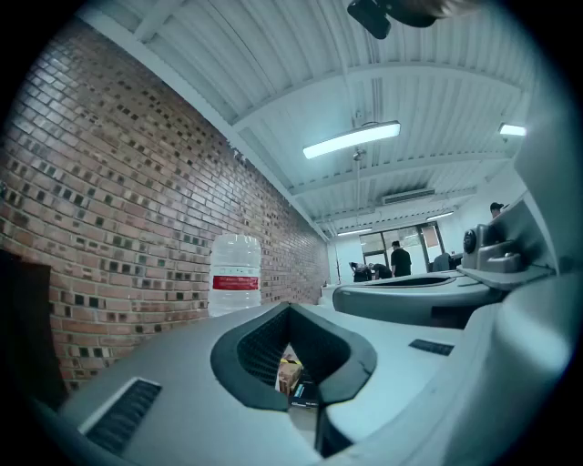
Depth ordering question: the point at 402,148 in front of the point at 401,128 relative to the camera? nope
What's the depth of the point at 323,180 in this frame? Measure in meters. That's 2.52 metres.
The point at 402,148 from the point at 294,186, distance? Measure in meters. Just about 2.11 metres.
Roughly how far is the point at 275,309 from the point at 377,247 in the actual scene? Measure in meters. It comes to 5.39 metres.
Where along the depth axis is the point at 323,186, counting from the camera? Measure in meters. Estimated at 2.51 metres.
From this vantage point, how far off is the point at 377,247? Measure in meters. It's about 4.47 metres away.
